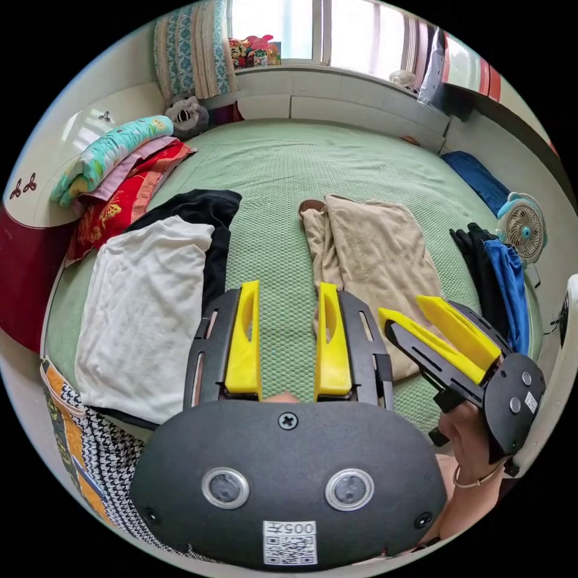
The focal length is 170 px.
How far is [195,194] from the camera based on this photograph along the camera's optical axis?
250mm

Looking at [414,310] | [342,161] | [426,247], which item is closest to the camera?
[414,310]

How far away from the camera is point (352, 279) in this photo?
0.272m

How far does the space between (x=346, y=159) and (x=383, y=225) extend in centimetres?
43.2

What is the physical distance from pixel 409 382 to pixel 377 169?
664 mm

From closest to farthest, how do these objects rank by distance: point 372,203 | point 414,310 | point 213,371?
1. point 213,371
2. point 414,310
3. point 372,203

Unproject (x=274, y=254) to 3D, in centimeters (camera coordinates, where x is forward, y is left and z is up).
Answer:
(28.7, 2.9, 6.5)

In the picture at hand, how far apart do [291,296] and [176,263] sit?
17.8cm

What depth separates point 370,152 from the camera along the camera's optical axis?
57.1 cm

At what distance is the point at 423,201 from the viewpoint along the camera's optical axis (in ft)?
1.262

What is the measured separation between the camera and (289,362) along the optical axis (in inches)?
8.80

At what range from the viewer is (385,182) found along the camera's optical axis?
41.8 cm

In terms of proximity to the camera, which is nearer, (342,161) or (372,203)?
(372,203)

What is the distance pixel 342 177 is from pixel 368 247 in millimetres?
290

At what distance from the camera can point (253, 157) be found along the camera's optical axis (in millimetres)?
491

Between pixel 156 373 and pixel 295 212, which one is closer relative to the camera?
pixel 156 373

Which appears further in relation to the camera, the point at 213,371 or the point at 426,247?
the point at 426,247

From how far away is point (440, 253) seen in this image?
0.965ft

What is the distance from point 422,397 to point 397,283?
0.202 m

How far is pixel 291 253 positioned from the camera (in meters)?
0.289

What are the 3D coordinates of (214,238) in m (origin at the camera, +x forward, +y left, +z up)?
(0.232, 0.115, 0.081)

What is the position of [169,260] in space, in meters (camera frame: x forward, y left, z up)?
(0.205, 0.177, 0.046)

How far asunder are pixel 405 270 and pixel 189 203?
0.417 meters
